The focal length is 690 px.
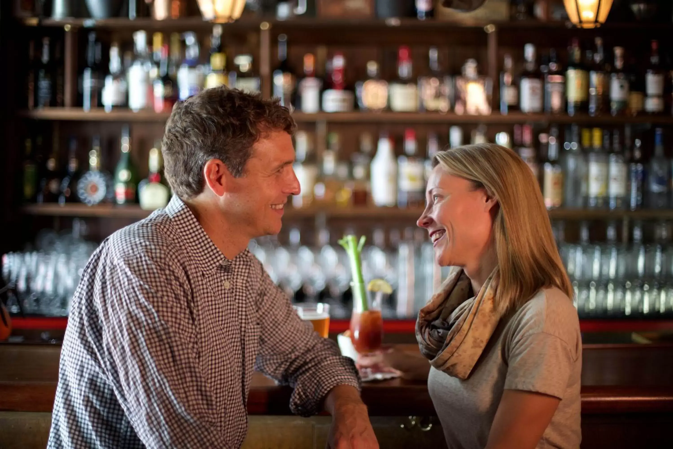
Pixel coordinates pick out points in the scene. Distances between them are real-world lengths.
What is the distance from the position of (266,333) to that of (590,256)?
92.0 inches

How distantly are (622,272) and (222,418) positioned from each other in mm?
2616

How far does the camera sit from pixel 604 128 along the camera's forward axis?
3.47 m

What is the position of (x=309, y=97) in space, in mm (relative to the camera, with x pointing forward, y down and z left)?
(3262, -597, 129)

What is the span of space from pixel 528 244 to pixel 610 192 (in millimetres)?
2236

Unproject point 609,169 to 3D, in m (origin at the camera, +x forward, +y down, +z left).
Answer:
(3.28, -0.26, -1.29)

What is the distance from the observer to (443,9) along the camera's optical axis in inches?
126

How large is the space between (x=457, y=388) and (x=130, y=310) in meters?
0.60

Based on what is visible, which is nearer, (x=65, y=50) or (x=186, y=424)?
(x=186, y=424)

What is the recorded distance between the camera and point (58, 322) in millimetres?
3137

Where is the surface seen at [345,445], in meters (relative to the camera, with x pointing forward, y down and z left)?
(1.19, 0.38, -0.02)

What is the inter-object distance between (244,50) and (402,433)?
2.41m

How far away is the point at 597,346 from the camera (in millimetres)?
1794

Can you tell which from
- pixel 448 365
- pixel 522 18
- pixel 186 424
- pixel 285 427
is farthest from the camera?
pixel 522 18

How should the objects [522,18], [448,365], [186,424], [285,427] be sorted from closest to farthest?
[186,424] → [448,365] → [285,427] → [522,18]

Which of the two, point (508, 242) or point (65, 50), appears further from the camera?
point (65, 50)

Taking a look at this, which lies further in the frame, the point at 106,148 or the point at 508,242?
the point at 106,148

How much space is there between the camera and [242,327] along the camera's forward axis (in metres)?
1.34

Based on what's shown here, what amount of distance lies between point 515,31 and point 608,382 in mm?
2223

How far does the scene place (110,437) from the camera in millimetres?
1151

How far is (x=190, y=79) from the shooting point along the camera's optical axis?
10.6ft

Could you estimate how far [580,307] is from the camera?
10.8 feet

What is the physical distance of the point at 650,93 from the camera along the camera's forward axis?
128 inches
